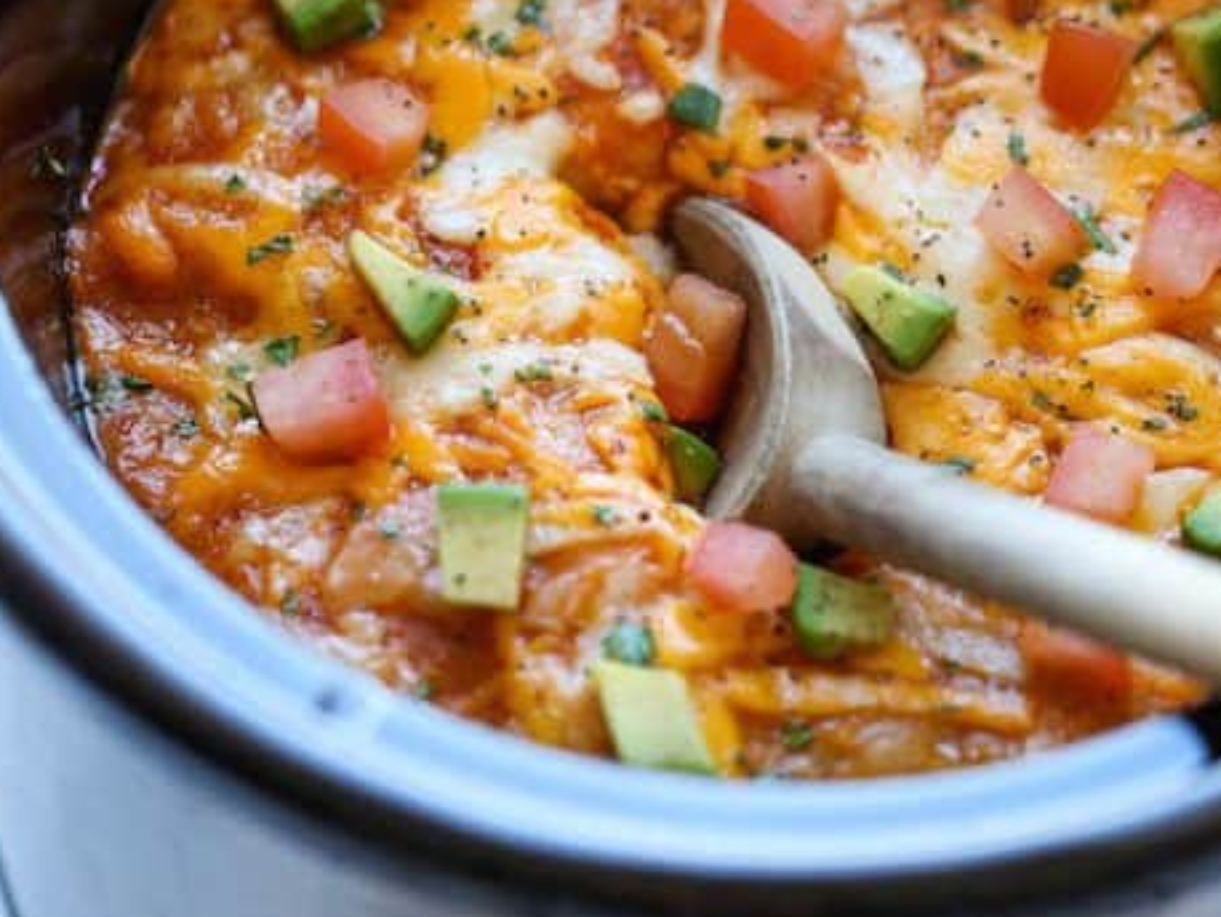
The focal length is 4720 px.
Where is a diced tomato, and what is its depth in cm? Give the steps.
Position in the image: (694, 345)
Opposite edges: (683, 417), (705, 275)
Span in pixels = √((705 − 683)² + (417 − 275)²) = 144 px
Physical span ≈ 2.1 cm
Distance from the camera = focal length × physical span ÷ span in pixels = 4720 × 2.1 ÷ 144 = 68.8 cm
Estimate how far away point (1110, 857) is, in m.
0.525
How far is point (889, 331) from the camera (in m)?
0.676
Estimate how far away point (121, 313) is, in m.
0.695
